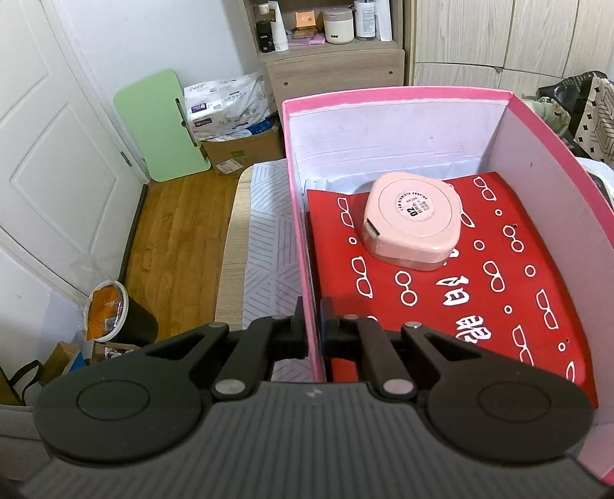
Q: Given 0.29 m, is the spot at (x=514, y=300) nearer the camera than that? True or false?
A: true
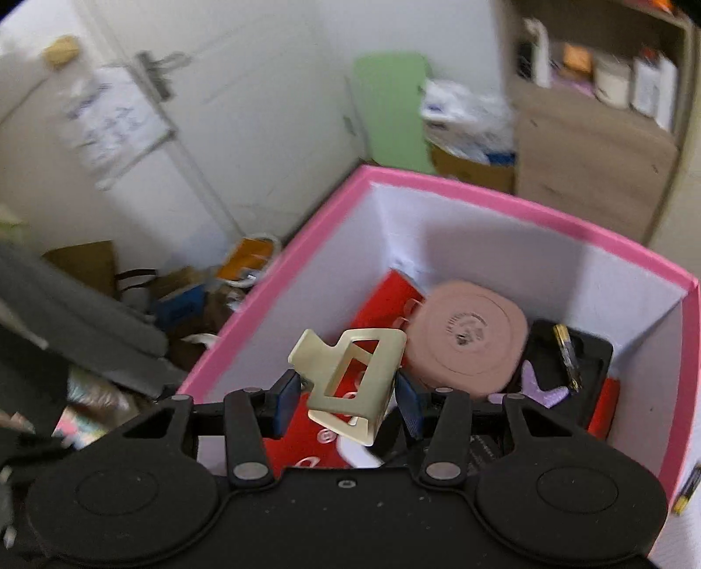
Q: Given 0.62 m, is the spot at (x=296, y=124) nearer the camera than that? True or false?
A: false
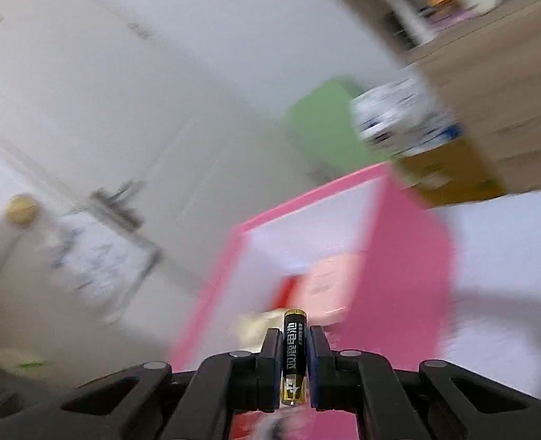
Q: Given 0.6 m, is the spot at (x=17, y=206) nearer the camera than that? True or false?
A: false
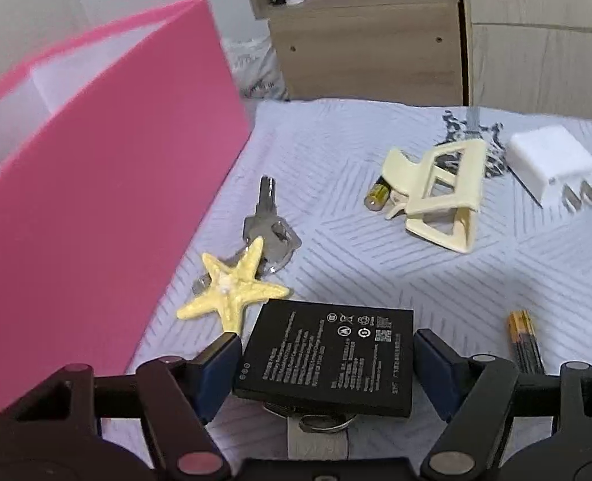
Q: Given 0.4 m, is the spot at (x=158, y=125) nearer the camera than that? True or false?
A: true
